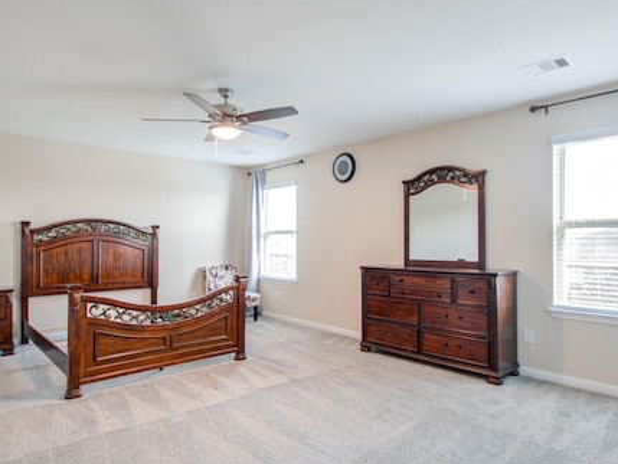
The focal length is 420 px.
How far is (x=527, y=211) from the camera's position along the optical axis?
3992 millimetres

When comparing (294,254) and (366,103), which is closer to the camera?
(366,103)

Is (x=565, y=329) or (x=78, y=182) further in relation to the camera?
(x=78, y=182)

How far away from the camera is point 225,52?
112 inches

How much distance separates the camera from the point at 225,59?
2.94 meters

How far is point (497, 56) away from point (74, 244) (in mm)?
5098

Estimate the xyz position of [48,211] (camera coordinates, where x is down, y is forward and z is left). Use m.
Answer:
(-0.26, 5.22, 3.29)

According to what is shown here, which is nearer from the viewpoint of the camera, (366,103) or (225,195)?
(366,103)

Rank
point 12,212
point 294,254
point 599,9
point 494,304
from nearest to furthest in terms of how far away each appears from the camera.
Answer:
point 599,9, point 494,304, point 12,212, point 294,254

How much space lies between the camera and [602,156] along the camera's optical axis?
3.59 m

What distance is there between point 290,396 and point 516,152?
306 centimetres

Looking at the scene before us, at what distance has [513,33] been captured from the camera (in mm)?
2627

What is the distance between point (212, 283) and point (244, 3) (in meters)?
4.83

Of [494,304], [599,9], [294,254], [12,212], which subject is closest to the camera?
[599,9]

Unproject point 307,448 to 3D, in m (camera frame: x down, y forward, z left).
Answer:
(1.31, 2.53, 0.01)

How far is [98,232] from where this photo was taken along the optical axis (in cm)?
551

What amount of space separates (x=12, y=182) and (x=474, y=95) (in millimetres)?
5236

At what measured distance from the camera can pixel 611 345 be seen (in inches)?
137

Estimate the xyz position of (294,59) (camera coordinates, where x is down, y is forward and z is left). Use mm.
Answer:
(-1217, 2973, 105)

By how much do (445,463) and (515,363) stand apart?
1.93 metres

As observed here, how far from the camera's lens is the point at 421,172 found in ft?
15.9

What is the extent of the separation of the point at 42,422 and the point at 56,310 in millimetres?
2781

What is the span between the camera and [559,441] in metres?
2.68
